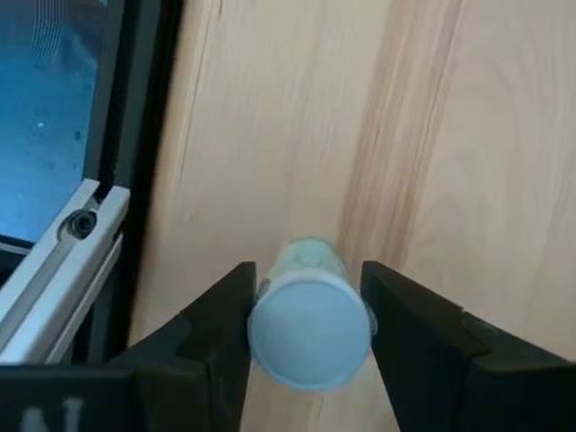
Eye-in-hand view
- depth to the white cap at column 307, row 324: 8.1 cm.
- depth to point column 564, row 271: 13.9 cm.
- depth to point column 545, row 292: 14.0 cm.
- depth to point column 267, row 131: 14.2 cm.
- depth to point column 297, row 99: 14.0 cm.
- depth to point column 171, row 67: 14.4 cm.
